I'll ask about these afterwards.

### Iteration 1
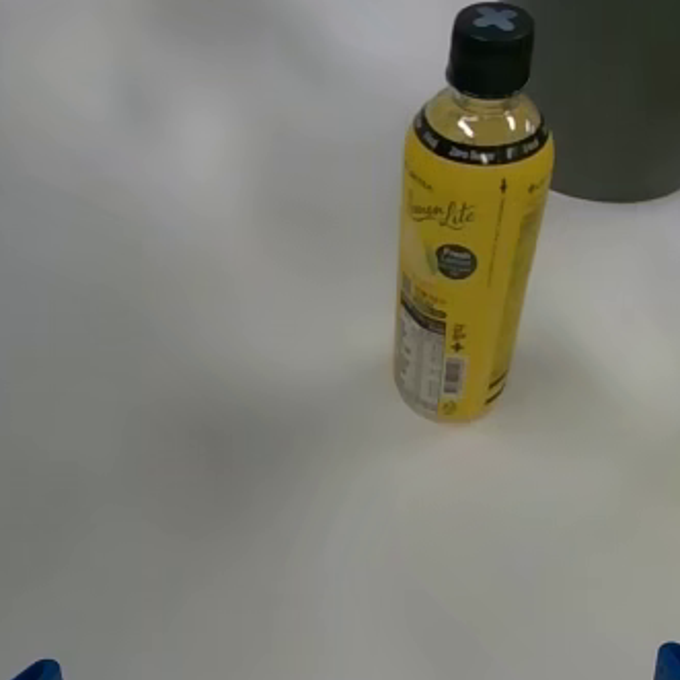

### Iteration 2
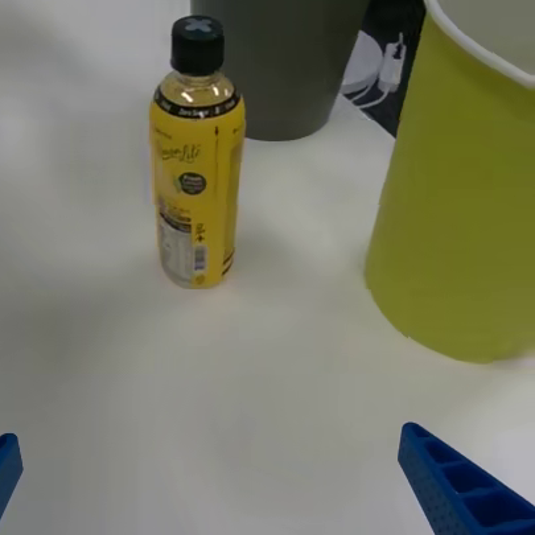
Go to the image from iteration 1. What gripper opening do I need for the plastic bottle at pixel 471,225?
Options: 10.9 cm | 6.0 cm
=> 6.0 cm
